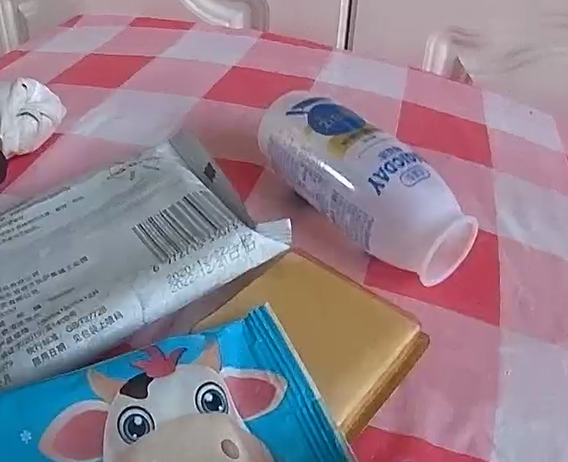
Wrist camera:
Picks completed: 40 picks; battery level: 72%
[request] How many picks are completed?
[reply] 40 picks have been completed.
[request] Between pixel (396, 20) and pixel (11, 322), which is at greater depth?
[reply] pixel (396, 20)
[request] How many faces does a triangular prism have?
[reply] A triangular prism has five faces.
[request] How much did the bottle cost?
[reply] Can't tell from the photo
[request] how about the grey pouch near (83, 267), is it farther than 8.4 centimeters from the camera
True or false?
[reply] true
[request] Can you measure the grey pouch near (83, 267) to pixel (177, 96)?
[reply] 16.2 centimeters
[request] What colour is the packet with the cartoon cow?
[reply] Bright blue
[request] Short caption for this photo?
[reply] Snack packets and a bottle on a table
